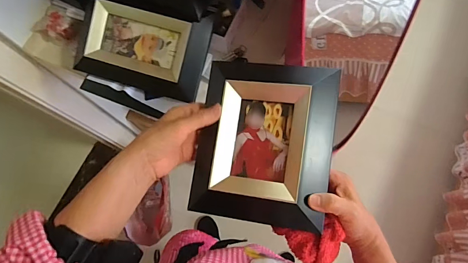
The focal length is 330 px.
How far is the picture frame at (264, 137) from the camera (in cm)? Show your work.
Edges: (275, 64), (255, 223)
Real span ~ 20.1 cm
Apparent span = sqrt((275 - 255)**2 + (223 - 64)**2) = 160 px
Distance = focal length * real span / apparent span = 330 * 20.1 / 160 = 41.5 cm
